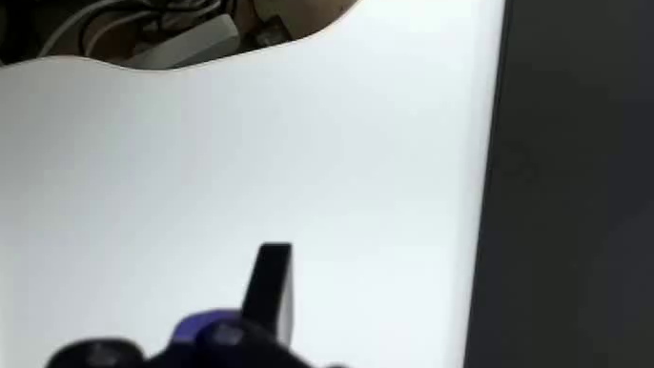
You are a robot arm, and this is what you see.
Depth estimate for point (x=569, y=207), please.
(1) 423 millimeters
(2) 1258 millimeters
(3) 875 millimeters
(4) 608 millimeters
4
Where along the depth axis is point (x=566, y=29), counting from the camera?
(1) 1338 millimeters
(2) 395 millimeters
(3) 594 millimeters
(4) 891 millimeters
3
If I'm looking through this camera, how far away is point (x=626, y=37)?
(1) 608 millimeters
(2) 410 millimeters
1
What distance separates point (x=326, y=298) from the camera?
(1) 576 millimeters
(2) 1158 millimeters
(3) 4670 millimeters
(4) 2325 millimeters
1
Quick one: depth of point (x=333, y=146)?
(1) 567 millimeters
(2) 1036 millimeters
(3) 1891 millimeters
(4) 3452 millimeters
1
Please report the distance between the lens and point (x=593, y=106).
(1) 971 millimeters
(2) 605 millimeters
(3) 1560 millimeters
2
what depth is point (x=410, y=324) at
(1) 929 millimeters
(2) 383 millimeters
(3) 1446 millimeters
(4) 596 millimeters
4
